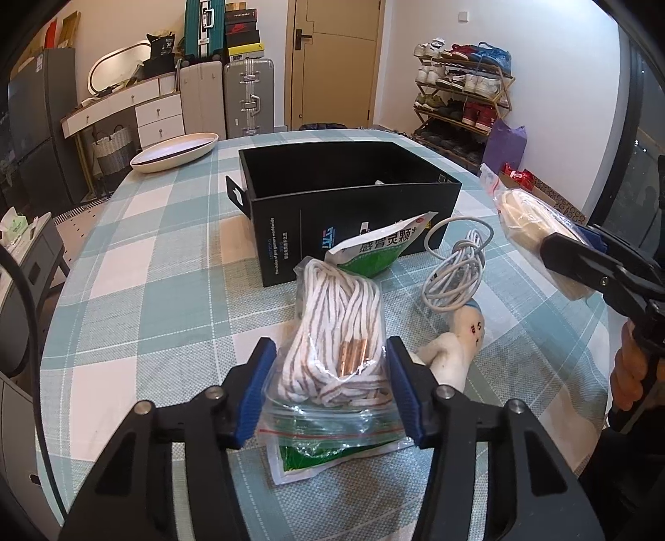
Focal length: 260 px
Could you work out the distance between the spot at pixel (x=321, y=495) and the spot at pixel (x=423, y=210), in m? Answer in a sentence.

The segment joining the spot at pixel (x=321, y=495) and the spot at pixel (x=423, y=210) has a length of 0.212 m.

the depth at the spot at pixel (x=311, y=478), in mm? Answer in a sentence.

Relative to the camera, the spot at pixel (x=311, y=478) sits at a depth of 100 mm.

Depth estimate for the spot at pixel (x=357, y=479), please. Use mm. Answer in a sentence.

Measured from the camera, the spot at pixel (x=357, y=479) is 100 mm away.

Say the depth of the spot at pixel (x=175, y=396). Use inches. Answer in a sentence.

The spot at pixel (x=175, y=396) has a depth from the camera of 4.8 in.

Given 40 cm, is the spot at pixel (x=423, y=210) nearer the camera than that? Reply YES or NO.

YES.

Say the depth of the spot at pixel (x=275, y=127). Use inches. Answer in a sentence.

The estimated depth of the spot at pixel (x=275, y=127) from the camera is 80.7 in.

